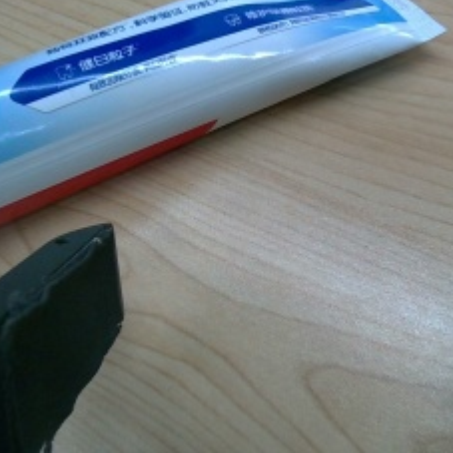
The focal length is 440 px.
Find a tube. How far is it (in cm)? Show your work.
Location: (112, 94)
Endpoints: (103, 29), (154, 155)
Size in the image = √((154 - 103)² + (155 - 29)²) = 136 px
True size ≈ 3.7 cm
Depth = focal length · true size / size in the image = 440 · 3.7 / 136 = 12.0 cm
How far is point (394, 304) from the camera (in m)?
0.109
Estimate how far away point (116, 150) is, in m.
0.118
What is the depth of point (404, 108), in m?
0.136
